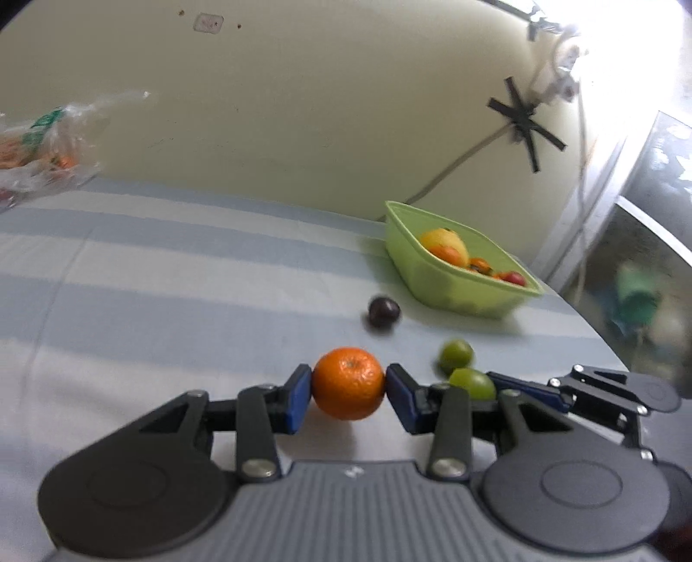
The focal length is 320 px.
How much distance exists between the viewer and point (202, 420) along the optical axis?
7.9 cm

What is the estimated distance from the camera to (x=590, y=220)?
0.569 metres

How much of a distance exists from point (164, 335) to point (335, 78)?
354 mm

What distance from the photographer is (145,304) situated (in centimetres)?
18.2

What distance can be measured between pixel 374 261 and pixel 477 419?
0.890 ft

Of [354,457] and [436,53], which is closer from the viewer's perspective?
[354,457]

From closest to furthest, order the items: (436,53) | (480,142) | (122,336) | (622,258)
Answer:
(122,336)
(436,53)
(480,142)
(622,258)

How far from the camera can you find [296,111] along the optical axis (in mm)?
352

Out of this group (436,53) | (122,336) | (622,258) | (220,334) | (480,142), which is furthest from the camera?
(622,258)

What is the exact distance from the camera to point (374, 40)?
12.29 inches

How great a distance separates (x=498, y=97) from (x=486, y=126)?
5.6cm

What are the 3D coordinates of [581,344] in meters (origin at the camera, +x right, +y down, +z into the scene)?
(0.332, 0.068, 0.379)

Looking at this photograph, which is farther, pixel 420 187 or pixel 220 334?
pixel 420 187

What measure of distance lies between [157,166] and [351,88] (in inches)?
10.60

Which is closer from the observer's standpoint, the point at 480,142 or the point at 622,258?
the point at 480,142

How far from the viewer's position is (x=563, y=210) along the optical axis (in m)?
0.599

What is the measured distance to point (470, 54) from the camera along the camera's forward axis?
0.345 meters

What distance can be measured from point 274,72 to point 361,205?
9.18 inches

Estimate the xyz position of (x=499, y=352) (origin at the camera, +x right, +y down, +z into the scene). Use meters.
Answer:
(0.142, 0.053, 0.287)

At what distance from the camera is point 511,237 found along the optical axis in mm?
610

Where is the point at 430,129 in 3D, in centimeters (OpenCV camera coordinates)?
(11.3, -24.7, 41.8)

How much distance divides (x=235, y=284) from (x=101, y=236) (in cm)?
14.0

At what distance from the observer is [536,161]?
0.497 metres
